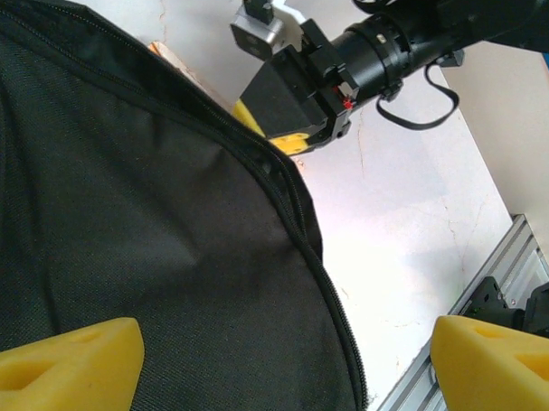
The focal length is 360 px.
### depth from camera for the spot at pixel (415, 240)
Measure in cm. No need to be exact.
46 centimetres.

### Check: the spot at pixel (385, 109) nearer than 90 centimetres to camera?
Yes.

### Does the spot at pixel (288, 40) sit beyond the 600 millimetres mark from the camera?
No.

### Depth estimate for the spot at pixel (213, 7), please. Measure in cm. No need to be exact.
37 centimetres.

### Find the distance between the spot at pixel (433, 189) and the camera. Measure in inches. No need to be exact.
20 inches.

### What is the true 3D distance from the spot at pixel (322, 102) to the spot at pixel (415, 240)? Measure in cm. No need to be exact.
29 centimetres.

